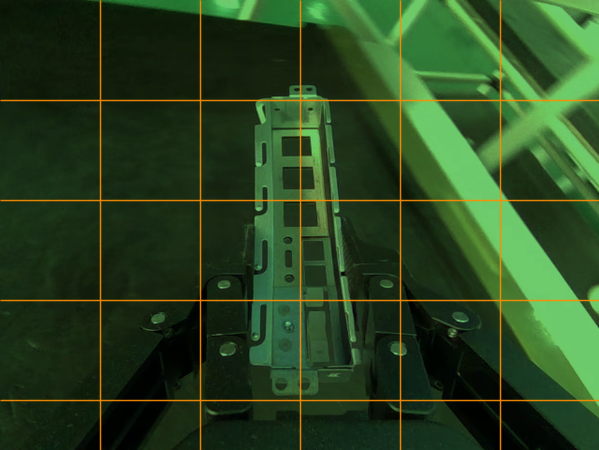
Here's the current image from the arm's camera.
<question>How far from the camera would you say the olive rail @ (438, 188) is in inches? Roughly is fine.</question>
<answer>18 in</answer>
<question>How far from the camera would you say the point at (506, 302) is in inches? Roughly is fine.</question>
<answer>16 in</answer>
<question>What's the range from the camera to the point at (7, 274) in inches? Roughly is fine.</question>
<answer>9 in</answer>
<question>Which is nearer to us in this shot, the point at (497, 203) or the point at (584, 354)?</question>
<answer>The point at (584, 354)</answer>
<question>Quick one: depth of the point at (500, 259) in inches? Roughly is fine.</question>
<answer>16 in</answer>
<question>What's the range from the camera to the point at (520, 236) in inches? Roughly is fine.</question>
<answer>18 in</answer>
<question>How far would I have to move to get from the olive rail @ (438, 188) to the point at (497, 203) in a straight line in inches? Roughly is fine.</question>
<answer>3 in</answer>
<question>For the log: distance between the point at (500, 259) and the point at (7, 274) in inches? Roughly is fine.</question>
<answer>16 in</answer>
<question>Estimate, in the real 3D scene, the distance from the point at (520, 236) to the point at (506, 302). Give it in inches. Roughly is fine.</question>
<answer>4 in</answer>
